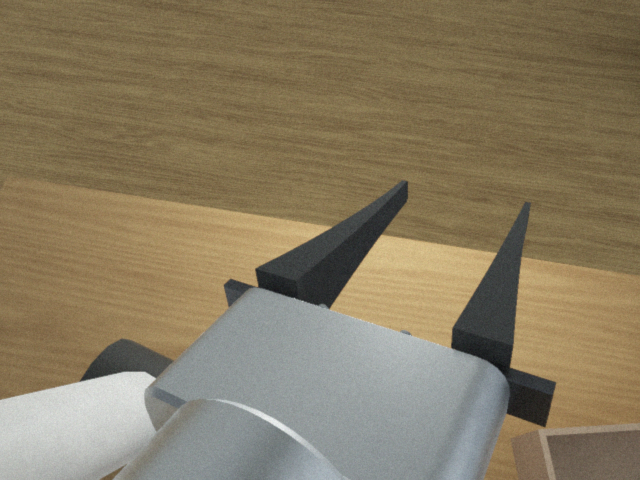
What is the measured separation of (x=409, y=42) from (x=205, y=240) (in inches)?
52.57

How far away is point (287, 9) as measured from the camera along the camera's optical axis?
5.843 feet

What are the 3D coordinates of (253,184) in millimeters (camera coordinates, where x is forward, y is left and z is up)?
(1479, 185, 155)

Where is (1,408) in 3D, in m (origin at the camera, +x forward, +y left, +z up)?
(0.233, 0.140, -0.074)

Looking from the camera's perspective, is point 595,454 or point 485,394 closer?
point 485,394

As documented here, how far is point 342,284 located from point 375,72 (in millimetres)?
1514

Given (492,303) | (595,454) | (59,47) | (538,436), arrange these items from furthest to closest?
(59,47) → (595,454) → (538,436) → (492,303)

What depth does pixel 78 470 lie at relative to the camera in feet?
0.840

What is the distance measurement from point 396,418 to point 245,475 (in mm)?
51

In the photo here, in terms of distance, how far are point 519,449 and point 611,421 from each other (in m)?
0.108

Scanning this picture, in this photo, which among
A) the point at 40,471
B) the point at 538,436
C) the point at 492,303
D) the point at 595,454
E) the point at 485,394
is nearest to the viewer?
the point at 485,394

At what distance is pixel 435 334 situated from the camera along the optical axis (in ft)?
1.864

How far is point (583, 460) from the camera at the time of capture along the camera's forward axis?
51.0 centimetres

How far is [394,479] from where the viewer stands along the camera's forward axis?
0.461ft

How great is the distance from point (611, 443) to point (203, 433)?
1.692 ft

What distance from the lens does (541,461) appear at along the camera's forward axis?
45.1 centimetres

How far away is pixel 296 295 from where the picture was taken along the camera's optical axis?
0.714ft

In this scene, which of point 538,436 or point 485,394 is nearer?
point 485,394

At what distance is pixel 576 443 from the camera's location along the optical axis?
1.695 feet

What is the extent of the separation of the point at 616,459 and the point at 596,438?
0.083ft

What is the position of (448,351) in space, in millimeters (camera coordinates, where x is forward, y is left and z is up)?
(176, -43, -37)

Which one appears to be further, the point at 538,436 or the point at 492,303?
the point at 538,436

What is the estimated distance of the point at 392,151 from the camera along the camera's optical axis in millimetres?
1526
